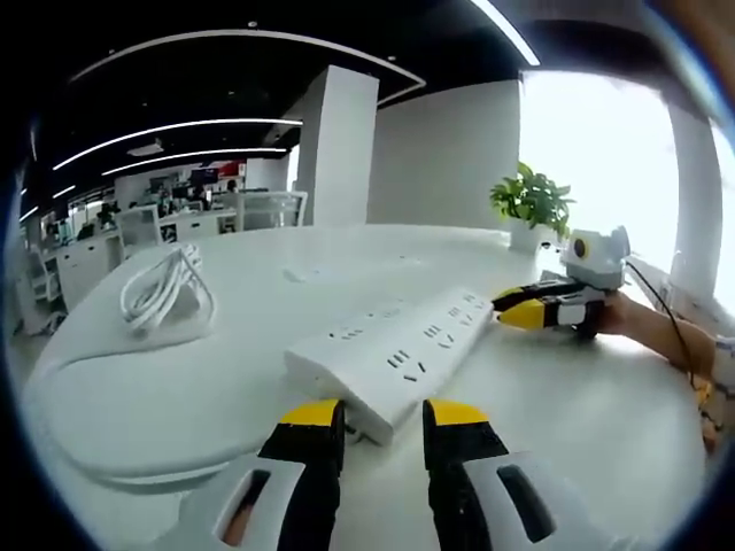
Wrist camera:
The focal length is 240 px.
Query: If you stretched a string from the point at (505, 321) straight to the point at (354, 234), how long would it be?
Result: 458 mm.
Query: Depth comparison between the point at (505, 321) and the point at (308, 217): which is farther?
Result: The point at (308, 217).
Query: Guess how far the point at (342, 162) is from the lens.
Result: 2247 mm.
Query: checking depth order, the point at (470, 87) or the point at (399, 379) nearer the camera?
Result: The point at (399, 379).
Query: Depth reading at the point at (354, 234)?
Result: 601 mm.
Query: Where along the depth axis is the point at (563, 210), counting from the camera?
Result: 672 mm.
